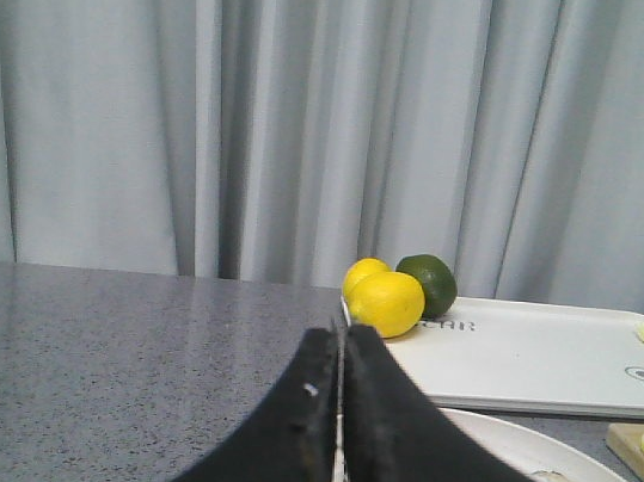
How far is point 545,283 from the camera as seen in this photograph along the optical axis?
804 mm

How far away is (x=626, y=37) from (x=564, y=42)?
0.320ft

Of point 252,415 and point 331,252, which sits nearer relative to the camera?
point 252,415

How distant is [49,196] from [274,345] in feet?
1.271

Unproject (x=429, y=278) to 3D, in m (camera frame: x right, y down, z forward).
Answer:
(0.116, 0.041, 0.628)

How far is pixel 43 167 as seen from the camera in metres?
0.738

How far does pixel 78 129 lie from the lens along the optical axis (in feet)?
2.345

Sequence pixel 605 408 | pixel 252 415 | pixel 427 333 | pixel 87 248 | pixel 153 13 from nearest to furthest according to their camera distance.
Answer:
pixel 252 415 < pixel 605 408 < pixel 427 333 < pixel 153 13 < pixel 87 248

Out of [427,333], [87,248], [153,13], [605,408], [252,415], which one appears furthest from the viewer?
[87,248]

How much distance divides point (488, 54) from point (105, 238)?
1.725 ft

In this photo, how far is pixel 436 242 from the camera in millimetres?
745

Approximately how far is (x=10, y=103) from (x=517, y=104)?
618 mm

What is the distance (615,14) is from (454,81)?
0.224 meters

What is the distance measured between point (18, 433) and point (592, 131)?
2.334 feet

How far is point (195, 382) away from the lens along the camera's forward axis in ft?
1.495

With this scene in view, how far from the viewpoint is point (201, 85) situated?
0.708m

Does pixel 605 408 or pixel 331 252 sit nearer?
pixel 605 408

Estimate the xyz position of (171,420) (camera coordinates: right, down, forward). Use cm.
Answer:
(-10.0, 12.0, 39.9)

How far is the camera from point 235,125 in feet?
2.470

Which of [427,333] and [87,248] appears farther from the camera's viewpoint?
[87,248]

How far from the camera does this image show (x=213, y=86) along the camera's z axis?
70.8 cm

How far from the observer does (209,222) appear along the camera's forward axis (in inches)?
29.49

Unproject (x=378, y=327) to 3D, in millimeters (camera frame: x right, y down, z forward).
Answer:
(53, 82, 557)
